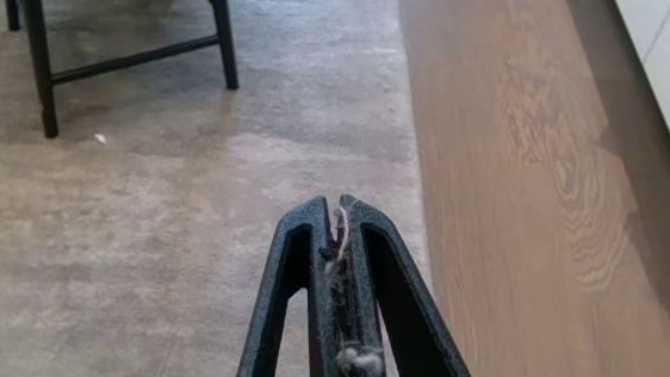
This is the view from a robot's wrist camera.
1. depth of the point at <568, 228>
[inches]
Depth: 59.6 inches.
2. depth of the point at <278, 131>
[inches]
Depth: 63.4 inches.
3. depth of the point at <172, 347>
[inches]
Depth: 48.7 inches.
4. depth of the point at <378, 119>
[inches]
Depth: 65.7 inches.
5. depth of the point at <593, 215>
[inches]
Depth: 60.8 inches.
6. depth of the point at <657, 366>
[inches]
Depth: 52.0 inches.
